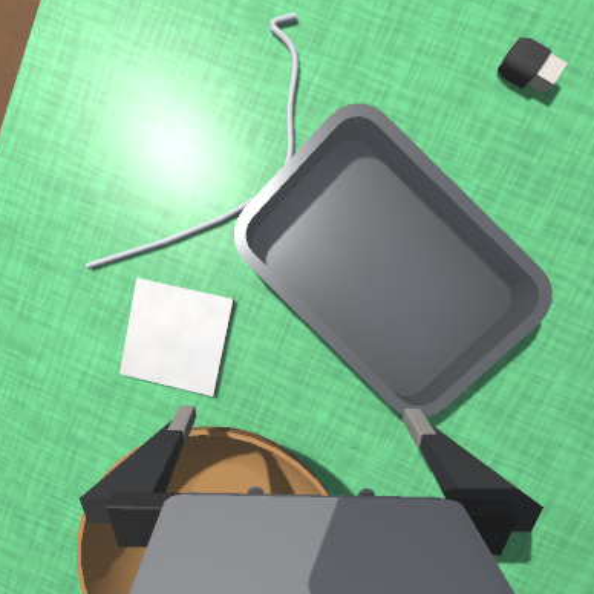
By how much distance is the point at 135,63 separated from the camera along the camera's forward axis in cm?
24.5

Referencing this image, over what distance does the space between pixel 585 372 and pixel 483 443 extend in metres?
0.09

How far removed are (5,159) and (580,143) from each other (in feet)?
1.36

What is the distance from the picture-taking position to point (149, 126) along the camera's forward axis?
0.24 metres

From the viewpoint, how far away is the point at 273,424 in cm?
22.7

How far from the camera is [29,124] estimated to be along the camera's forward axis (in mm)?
242

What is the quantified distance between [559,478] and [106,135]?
0.42 meters

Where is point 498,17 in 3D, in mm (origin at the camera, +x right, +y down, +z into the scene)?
(130, -179, 247)

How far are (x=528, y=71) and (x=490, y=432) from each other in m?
0.24

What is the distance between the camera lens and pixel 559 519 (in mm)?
223

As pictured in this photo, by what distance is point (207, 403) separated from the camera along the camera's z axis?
22.7 centimetres

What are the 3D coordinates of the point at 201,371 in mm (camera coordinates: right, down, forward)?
(-74, 60, 224)

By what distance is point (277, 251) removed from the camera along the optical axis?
23.3cm

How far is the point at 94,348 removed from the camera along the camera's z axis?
23.0 cm

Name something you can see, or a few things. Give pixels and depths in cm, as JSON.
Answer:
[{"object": "plug", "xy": [531, 65], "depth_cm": 22.9}, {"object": "tile", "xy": [176, 336], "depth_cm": 22.6}, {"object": "tray", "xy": [391, 262], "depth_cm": 23.2}]
